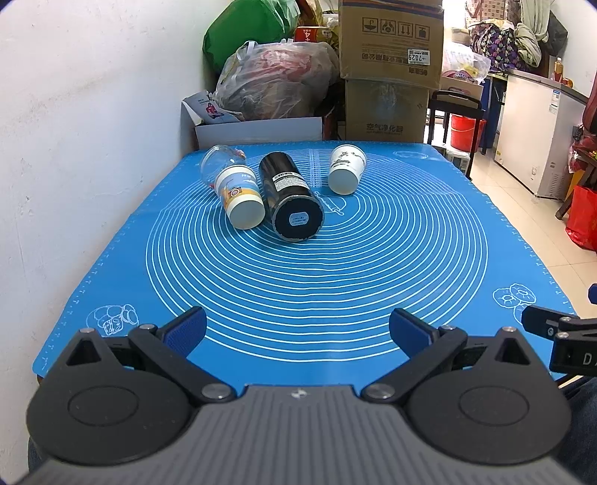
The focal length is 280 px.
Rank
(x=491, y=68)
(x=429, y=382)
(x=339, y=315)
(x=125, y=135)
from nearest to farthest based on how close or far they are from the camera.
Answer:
(x=429, y=382), (x=339, y=315), (x=125, y=135), (x=491, y=68)

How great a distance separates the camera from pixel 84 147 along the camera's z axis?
1.097ft

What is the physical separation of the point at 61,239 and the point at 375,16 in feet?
2.559

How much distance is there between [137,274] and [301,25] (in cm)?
132.8

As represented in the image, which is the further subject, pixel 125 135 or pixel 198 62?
pixel 198 62

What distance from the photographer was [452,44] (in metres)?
0.679

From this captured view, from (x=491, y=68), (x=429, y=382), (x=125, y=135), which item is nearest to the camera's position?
(x=429, y=382)

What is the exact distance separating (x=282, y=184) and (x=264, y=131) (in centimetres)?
42.1

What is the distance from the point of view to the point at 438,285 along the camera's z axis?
0.957ft

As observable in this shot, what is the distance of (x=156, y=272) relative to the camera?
1.090 ft

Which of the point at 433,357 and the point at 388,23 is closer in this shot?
the point at 433,357

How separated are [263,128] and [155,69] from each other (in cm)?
33.8

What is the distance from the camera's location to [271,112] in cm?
71.4

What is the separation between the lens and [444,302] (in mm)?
274

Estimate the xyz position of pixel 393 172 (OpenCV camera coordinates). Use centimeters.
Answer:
(19.6, -14.8, 54.9)

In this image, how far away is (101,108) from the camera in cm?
35.9

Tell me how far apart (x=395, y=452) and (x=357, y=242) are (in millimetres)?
334

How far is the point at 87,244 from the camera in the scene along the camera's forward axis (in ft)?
1.181

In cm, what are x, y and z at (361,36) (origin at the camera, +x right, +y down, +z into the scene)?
(14.8, -49.8, 52.6)

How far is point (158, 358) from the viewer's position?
7.0 centimetres

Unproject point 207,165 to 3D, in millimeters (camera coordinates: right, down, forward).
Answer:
(-163, -136, 457)

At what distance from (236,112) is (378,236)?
0.538 m

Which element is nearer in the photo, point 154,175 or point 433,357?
point 433,357
